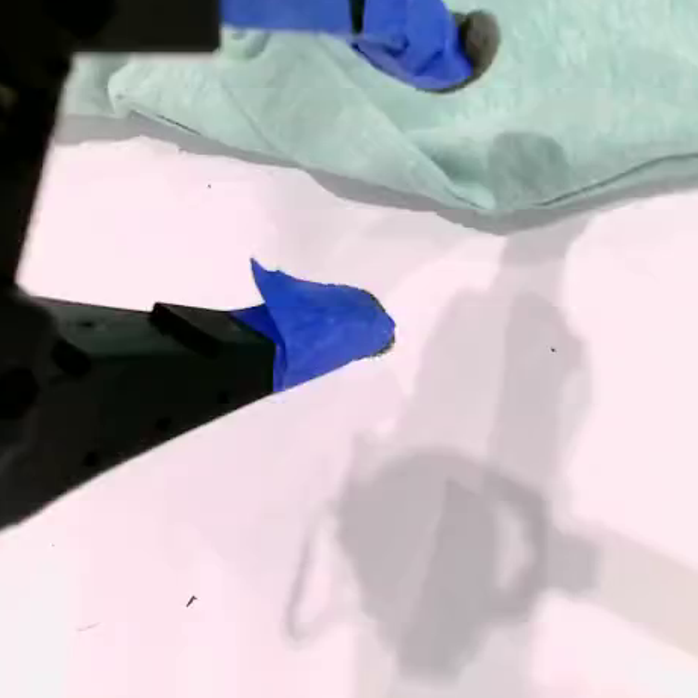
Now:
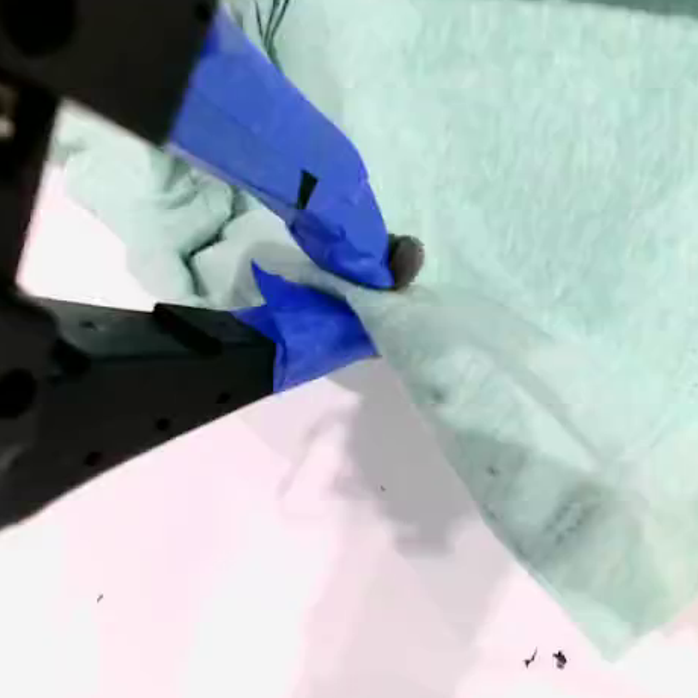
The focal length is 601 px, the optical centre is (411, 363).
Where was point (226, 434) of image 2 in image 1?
[331, 399]
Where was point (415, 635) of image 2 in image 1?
[652, 561]
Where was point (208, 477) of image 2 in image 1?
[307, 458]
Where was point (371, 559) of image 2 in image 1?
[565, 482]
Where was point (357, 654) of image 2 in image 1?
[561, 619]
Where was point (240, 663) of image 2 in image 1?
[371, 691]
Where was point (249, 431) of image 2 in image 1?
[363, 385]
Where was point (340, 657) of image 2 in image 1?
[534, 632]
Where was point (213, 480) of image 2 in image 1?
[314, 460]
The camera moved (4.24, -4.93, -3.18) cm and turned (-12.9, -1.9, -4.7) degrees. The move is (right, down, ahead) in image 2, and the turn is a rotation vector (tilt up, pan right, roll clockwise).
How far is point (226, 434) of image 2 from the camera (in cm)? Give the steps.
Same point in image 1: (331, 399)
Lens distortion: small
Without the rotation = (331, 399) rotated by (12.9, 1.9, 4.7) degrees = (353, 257)
Disparity in y = 257 - 434 = -177 px
Pixels from centre = 257 - 363 = -106 px
Depth = (focal length * move down - pixels from centre * move ahead) / disparity = (601 * (-4.93) - (-106) * (-3.18)) / (-177) = (-2962.93 - 337.08) / (-177) = -3300.01 / (-177) = 18.6 cm
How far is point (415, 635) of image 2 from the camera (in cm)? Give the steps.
Same point in image 1: (652, 561)
Lens distortion: small
Without the rotation = (652, 561) rotated by (12.9, 1.9, 4.7) degrees = (652, 440)
Disparity in x = 652 - 415 = 237 px
Pixels from centre = 652 - 411 = 241 px
Depth = (focal length * move right - pixels from centre * move ahead) / disparity = (601 * 4.24 - 241 * (-3.18)) / 237 = (2548.24 - (-766.38)) / 237 = 3314.62 / 237 = 14.0 cm
